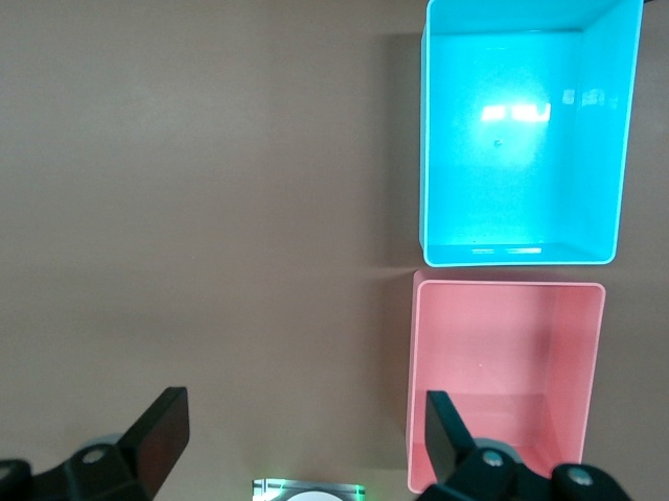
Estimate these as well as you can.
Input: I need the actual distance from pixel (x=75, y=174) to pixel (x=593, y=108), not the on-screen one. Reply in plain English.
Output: It's about 74.4 cm.
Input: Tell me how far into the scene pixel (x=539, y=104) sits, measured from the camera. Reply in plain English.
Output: Maybe 56.6 cm.
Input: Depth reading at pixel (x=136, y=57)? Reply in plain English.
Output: It's roughly 57.8 cm from the lens.
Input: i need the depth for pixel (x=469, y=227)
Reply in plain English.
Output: I'd say 60.5 cm.
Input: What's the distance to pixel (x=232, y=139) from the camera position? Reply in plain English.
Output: The camera is 59.3 cm from pixel (x=232, y=139).
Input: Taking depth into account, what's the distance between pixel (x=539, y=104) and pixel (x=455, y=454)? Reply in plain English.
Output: About 58.2 cm apart.
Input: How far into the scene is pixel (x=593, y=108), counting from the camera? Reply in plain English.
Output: Depth: 52.5 cm.
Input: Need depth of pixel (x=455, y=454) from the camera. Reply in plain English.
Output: That's 11.4 cm.
